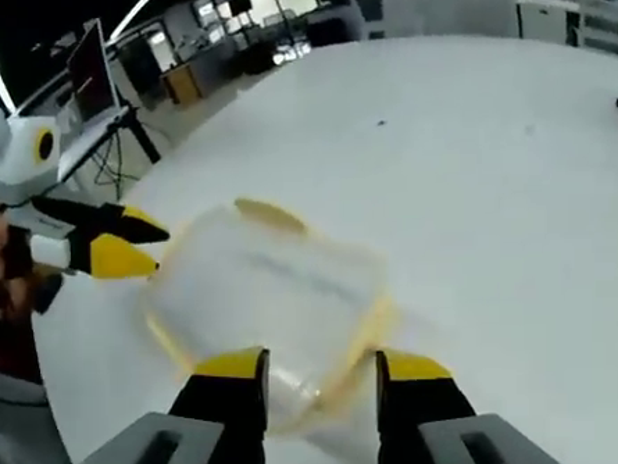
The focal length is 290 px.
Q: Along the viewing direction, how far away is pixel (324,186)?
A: ~32.9 cm.
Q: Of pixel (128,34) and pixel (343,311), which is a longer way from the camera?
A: Pixel (128,34).
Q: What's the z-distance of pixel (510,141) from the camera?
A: ~27.8 cm.
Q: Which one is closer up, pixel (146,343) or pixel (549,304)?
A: Pixel (549,304).
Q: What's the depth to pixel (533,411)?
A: ~11.4 cm.
